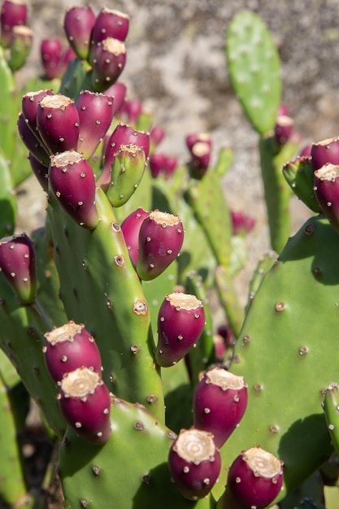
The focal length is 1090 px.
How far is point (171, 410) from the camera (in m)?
1.111
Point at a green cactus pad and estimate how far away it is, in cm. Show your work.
Location: (108, 302)
Endpoints: (51, 196), (162, 419)
Apparent size = sqrt((162 - 51)^2 + (419 - 196)^2) = 249 px
Physical size ≈ 20.0 cm
Distance from the camera = focal length * physical size / apparent size = 1090 * 20.0 / 249 = 87.6 cm
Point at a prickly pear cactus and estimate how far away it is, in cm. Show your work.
Location: (254, 69)
Endpoints: (242, 10), (267, 132)
Apparent size = sqrt((267 - 242)^2 + (132 - 10)^2) = 125 px
Physical size ≈ 17.6 cm
Distance from the camera = focal length * physical size / apparent size = 1090 * 17.6 / 125 = 153.5 cm
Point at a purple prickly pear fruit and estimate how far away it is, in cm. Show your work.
Location: (219, 403)
Endpoints: (216, 445), (223, 369)
Apparent size = sqrt((223 - 216)^2 + (445 - 369)^2) = 76 px
Physical size ≈ 5.6 cm
Distance from the camera = focal length * physical size / apparent size = 1090 * 5.6 / 76 = 80.3 cm
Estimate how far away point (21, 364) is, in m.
1.005
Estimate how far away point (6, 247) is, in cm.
92.6
